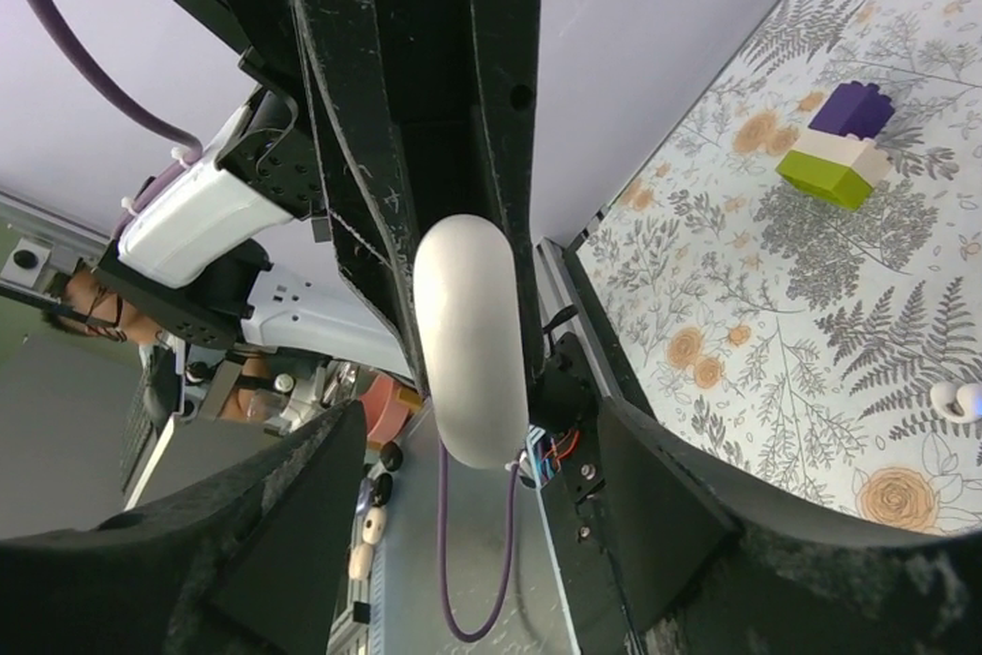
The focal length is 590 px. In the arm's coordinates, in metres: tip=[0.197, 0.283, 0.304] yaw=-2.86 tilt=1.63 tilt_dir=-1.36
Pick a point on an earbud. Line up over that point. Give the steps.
Earbud: at (963, 399)
Spot straight below the gripper: (481, 406)
Offset right in the picture ≈ 0.041 m
Offset up in the picture ≈ 0.105 m
Picture right, in the arm's axes = (cos(yaw), sin(yaw)) = (cos(-2.86), sin(-2.86)) = (-0.961, -0.278)
Picture up, in the arm's axes = (-sin(yaw), cos(yaw)) = (0.278, -0.961)
Move = offset right × picture right + offset up × picture up = 0.041 × (-0.961, -0.278) + 0.105 × (0.278, -0.961) = (-0.010, -0.112) m
Goal = tip + move = (0.197, 0.283) + (-0.010, -0.112) = (0.187, 0.171) m
Distance to move = √((-0.010)² + (-0.112)²) = 0.112 m
Lined up before moving (within 0.02 m)? 0.112 ≥ 0.02, so no
